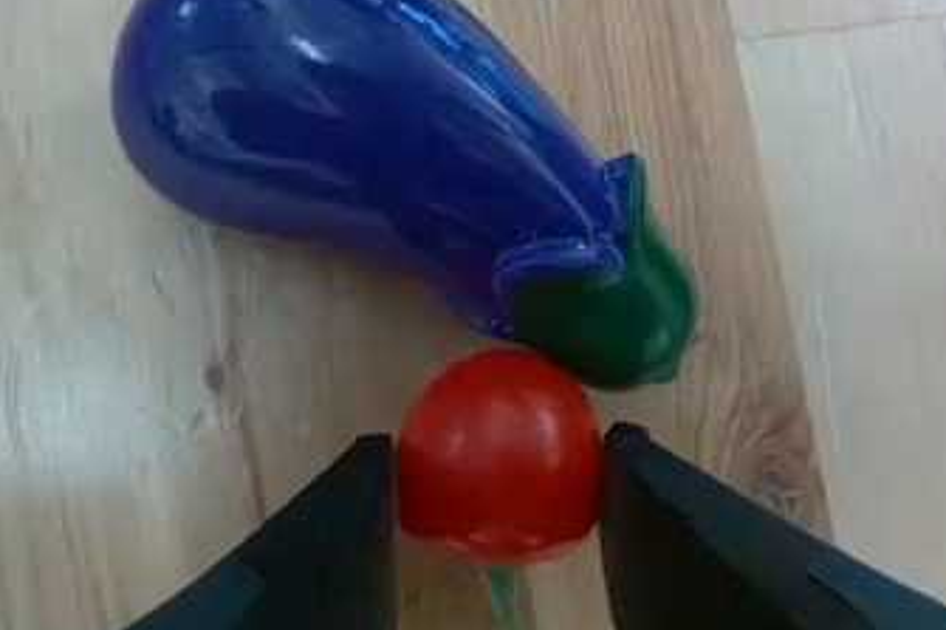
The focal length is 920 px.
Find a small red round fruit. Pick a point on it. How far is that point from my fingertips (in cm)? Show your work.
Where the fingertips would meet: at (494, 474), depth ~ 11.0 cm
Small red round fruit: at (498, 459), depth ~ 10.1 cm
Ahead = object depth - fingertip depth = 10.1 - 11.0 = -0.9 cm
Right of the fingertips ~ 0.0 cm
Down from the fingertips ~ -0.3 cm
Straight-line distance = sqrt(ahead**2 + right**2 + down**2) = sqrt((-0.9)**2 + 0.0**2 + (-0.3)**2) = 0.9 cm
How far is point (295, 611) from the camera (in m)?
0.064
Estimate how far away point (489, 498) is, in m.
0.101
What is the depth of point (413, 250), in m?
0.101
